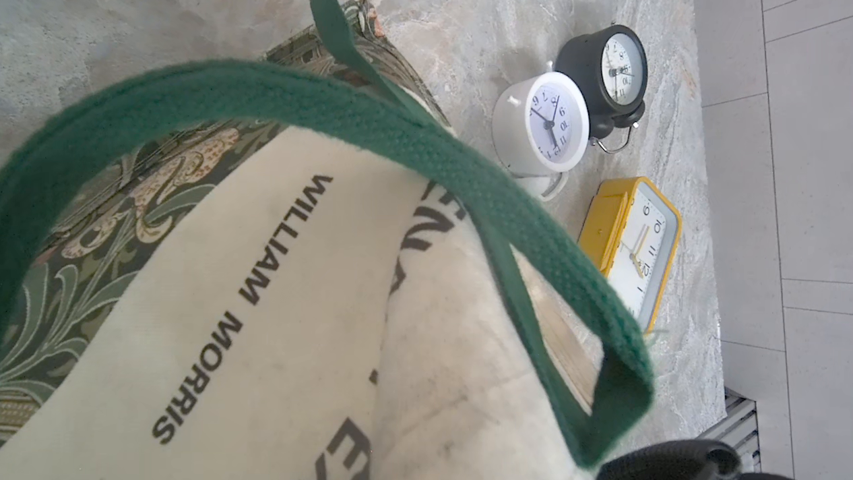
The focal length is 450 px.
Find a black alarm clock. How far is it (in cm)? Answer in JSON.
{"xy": [602, 59], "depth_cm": 43.8}
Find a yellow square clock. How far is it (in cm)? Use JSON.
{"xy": [628, 236], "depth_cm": 49.2}
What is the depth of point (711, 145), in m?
0.63
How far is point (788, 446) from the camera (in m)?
0.62
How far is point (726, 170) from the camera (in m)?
0.62
